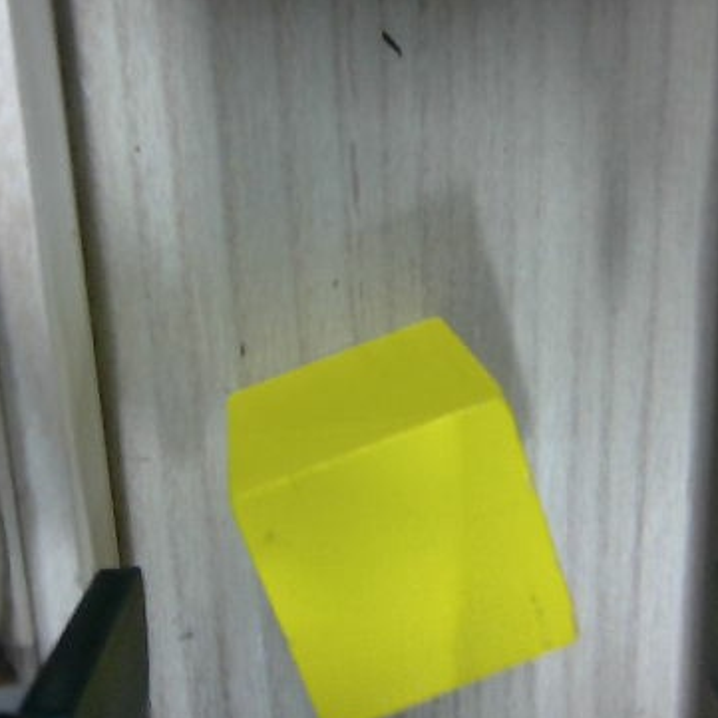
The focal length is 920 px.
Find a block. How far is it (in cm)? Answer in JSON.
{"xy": [394, 520], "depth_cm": 15.5}
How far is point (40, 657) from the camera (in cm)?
15.7
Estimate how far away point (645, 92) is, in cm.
19.4
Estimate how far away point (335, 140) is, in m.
0.19
